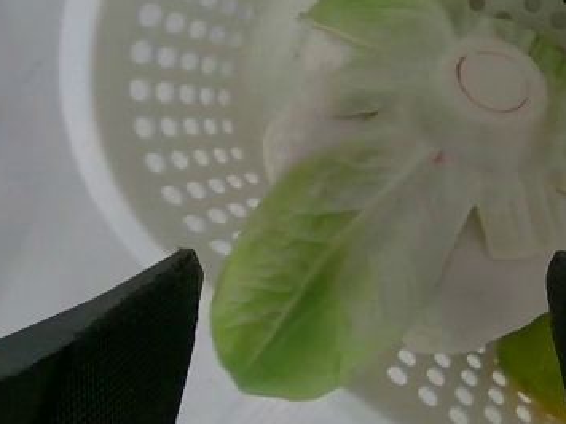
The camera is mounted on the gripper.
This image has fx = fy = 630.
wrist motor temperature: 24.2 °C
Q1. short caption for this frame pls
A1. Leafy vegetable in a white colander

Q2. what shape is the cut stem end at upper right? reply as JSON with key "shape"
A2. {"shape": "round"}

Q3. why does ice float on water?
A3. Ice is less dense than liquid water, so it floats.

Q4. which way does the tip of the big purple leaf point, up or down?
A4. The big leaf is green, not purple, and its tip points down.

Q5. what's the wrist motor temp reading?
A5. 24.2 °C

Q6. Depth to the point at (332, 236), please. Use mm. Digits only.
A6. 162

